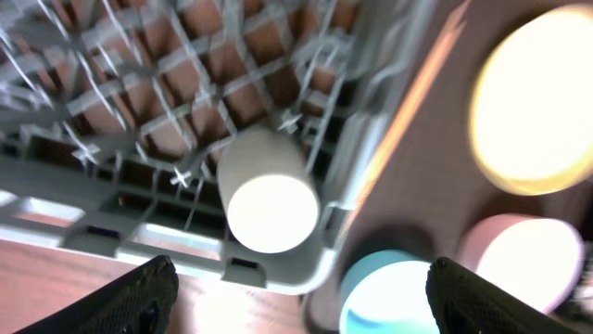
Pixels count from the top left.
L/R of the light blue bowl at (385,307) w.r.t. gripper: Right
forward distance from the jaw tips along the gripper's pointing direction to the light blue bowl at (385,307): 6.5 in
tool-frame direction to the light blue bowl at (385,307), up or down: Down
